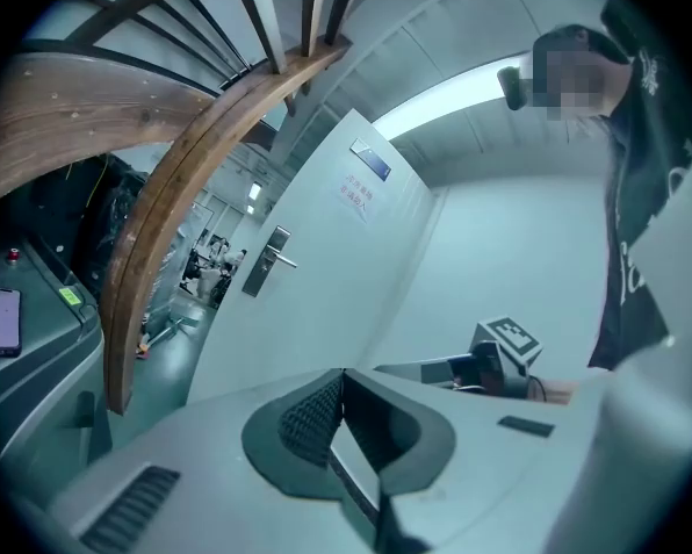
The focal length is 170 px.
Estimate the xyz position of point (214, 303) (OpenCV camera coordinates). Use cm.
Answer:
(-211.6, 42.4, 239.1)

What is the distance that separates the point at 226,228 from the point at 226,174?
1438 mm

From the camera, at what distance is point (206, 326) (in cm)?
152.9

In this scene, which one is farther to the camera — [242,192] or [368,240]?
[242,192]

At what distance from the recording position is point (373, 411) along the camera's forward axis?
2.90 inches

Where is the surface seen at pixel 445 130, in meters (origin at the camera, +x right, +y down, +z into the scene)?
(0.858, -1.256, 1.141)

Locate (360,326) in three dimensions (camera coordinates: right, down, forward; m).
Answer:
(0.092, 0.312, 1.068)

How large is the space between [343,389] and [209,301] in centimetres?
322.4

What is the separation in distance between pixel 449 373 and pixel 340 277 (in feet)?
2.731

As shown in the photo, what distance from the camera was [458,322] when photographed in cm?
82.2

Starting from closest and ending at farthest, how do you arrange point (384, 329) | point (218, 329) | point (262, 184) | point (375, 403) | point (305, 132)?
point (375, 403), point (218, 329), point (384, 329), point (305, 132), point (262, 184)

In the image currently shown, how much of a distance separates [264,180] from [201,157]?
12.133ft

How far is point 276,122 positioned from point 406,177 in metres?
2.429

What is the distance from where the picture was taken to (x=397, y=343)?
1010 millimetres

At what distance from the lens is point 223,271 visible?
280.0cm

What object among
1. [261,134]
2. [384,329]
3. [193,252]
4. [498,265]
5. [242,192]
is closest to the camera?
[498,265]

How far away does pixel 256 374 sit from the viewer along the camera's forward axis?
31.16 inches

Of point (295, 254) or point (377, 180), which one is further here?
point (377, 180)

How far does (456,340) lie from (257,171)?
167.29 inches

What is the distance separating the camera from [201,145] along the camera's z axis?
1.384 feet

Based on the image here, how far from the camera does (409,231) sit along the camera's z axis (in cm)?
116.1

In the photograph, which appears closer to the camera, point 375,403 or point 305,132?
point 375,403

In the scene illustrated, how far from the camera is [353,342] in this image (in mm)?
1061
